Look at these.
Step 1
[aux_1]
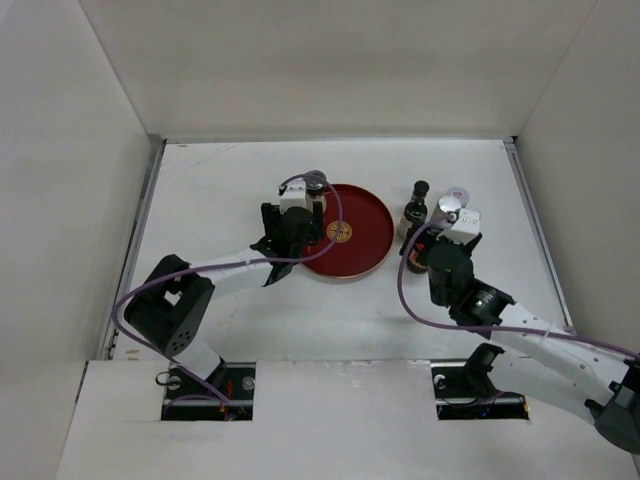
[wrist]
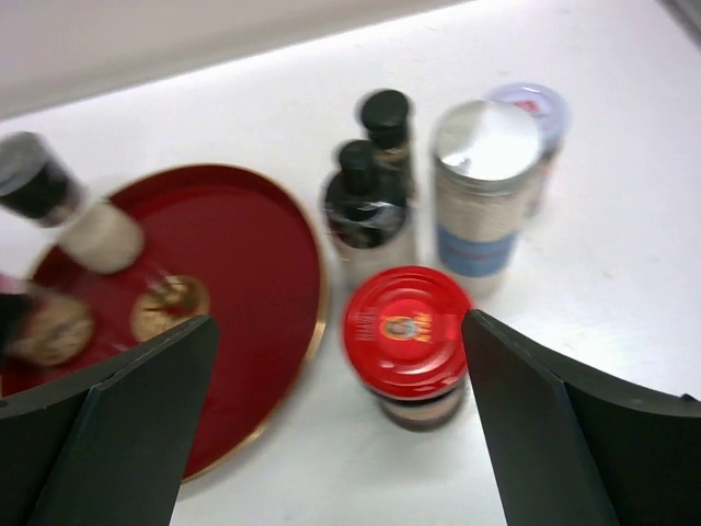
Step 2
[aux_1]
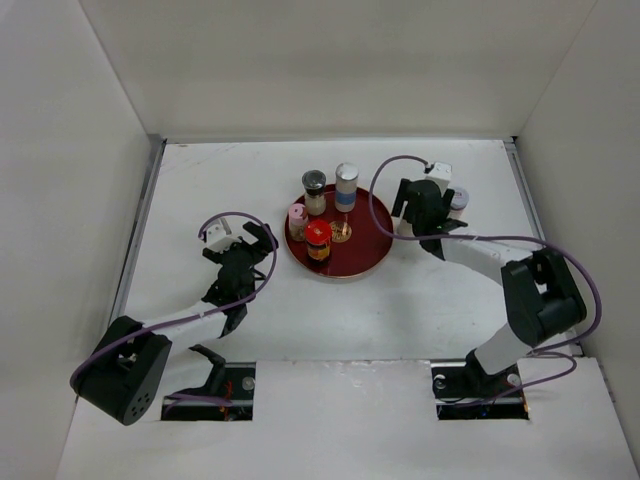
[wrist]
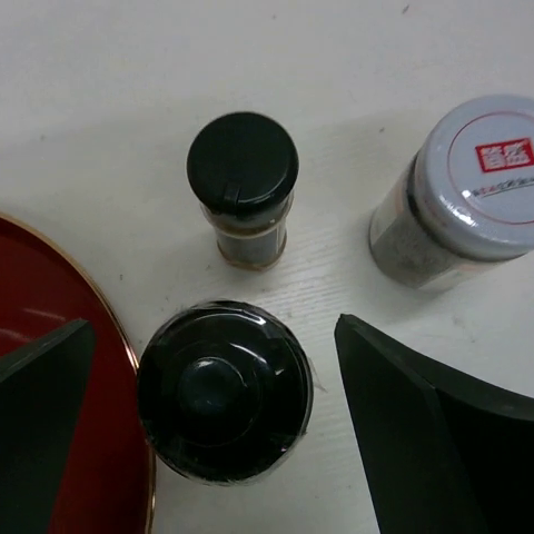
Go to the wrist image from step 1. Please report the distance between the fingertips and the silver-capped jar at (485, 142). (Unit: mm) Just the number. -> 138
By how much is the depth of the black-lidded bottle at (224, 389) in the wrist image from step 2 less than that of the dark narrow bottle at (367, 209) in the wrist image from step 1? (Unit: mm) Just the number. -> 160
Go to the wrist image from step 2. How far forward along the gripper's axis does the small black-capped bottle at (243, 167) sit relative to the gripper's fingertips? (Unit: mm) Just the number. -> 47
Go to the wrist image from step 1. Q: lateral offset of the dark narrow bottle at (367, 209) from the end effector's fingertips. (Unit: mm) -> 15 to the right
